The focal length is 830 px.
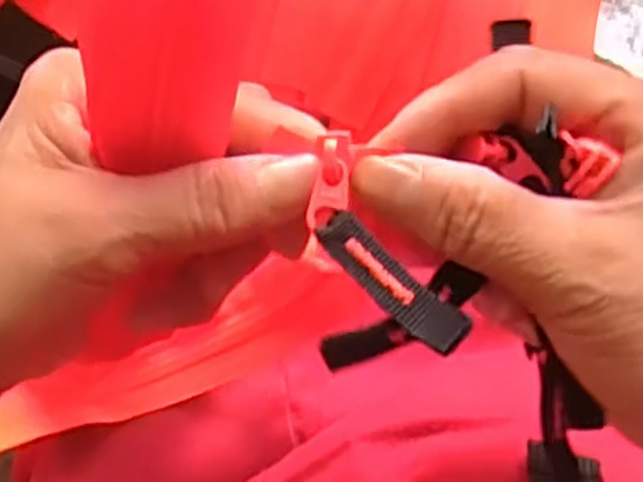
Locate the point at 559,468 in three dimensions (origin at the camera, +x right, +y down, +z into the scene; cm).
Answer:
(7.2, 6.9, 25.6)

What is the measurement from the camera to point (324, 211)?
0.212 m

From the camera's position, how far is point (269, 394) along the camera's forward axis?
339 millimetres

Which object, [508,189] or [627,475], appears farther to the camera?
[627,475]

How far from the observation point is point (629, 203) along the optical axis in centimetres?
19.8

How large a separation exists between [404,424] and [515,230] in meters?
0.134

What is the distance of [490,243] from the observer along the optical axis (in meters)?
0.199

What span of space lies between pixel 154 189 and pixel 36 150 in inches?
1.27

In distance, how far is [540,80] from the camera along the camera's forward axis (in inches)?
8.11

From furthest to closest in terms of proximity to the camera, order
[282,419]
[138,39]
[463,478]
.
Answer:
[282,419]
[463,478]
[138,39]

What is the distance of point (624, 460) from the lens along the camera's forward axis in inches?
11.93

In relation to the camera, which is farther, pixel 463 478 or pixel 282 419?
pixel 282 419

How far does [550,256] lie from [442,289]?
29 millimetres

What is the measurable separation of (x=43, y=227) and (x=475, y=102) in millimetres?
110

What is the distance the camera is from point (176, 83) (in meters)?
0.200

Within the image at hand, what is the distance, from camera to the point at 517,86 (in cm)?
20.8

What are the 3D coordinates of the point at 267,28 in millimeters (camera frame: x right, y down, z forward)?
(-23, -89, 350)

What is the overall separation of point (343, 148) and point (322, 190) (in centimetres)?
1.2

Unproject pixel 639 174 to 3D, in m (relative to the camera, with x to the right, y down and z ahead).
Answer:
(0.075, -0.016, 0.200)

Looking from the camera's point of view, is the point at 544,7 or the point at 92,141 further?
the point at 544,7

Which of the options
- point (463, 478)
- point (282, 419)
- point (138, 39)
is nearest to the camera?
point (138, 39)

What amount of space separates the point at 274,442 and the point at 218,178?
0.159 m

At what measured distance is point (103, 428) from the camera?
1.169 feet
